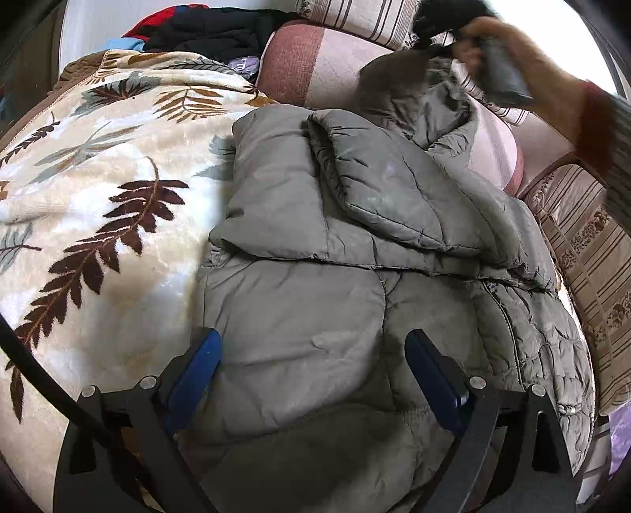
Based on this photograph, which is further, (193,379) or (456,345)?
(456,345)

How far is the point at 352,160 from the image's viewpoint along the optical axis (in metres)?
0.13

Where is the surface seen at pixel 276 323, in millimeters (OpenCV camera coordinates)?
(-17, 27, 107)

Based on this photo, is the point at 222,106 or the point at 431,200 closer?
the point at 431,200

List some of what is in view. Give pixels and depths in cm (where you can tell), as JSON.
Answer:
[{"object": "leaf-patterned blanket", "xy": [98, 197]}, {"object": "large grey-olive puffer jacket", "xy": [315, 245], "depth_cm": 12.4}]

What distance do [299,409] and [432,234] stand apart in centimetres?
11.7

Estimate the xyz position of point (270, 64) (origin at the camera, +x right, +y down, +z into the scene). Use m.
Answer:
(-0.088, -0.400, 0.360)

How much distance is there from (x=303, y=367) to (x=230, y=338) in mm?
34

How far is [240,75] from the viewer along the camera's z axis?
1.223 feet

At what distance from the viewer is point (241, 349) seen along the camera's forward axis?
9.6cm

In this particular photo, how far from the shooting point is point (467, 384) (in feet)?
0.21

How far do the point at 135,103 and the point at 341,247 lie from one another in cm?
37.5

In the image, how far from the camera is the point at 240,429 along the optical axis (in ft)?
0.25

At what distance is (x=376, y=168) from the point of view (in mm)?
128

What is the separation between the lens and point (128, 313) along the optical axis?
0.351 feet

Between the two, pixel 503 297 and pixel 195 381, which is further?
pixel 503 297

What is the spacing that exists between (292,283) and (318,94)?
430 mm

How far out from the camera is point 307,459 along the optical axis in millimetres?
73
